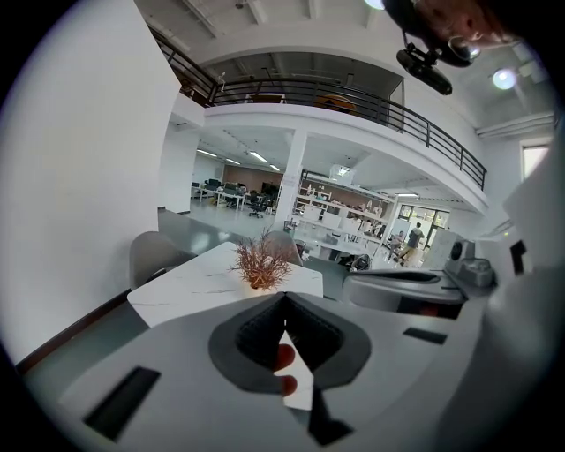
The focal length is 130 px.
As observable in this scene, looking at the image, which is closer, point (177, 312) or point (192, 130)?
point (177, 312)

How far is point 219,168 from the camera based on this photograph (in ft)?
15.420

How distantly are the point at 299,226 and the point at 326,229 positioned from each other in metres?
0.558

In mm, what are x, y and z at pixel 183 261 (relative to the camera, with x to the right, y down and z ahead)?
(-714, 248, 809)

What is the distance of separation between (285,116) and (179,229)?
3222mm

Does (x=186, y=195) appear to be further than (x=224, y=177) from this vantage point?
No

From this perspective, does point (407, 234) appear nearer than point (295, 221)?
No

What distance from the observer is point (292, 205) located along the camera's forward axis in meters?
2.516

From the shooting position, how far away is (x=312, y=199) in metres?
2.388

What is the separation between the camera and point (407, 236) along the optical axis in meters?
3.696

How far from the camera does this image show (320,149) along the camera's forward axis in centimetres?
306.3

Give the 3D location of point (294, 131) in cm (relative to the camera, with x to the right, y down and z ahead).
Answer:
(21.2, -181.8, 223.0)

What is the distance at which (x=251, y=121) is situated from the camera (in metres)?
2.233

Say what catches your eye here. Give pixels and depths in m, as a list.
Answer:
- dried reddish plant (260, 266): 0.411 m
- table (204, 287): 0.476 m

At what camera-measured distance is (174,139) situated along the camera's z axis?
8.807 ft

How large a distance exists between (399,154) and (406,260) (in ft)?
11.205

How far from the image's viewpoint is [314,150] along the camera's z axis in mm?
3196

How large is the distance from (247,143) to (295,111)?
2354mm
